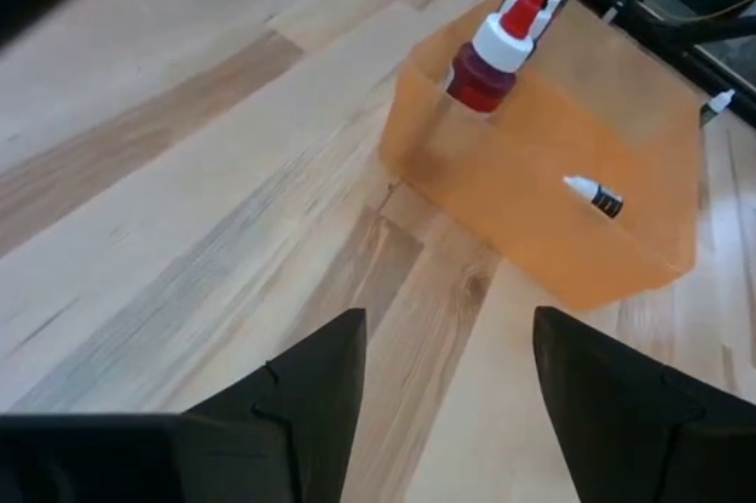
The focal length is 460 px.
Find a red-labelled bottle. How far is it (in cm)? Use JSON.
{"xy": [489, 59], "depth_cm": 22.3}
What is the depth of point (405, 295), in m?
0.236
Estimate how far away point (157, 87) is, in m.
0.238
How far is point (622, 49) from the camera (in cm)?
39.9
